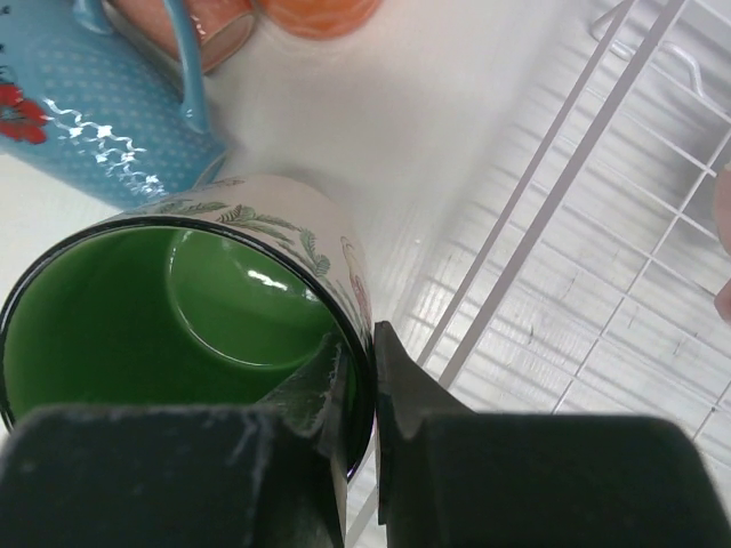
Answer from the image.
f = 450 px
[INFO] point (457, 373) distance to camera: 0.29 metres
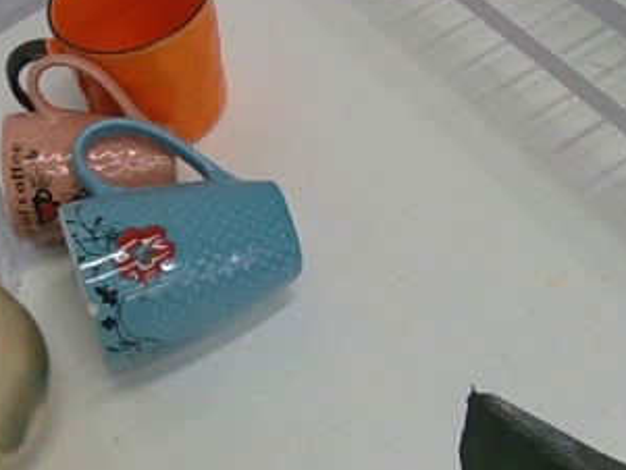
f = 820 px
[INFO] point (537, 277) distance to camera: 0.43 metres
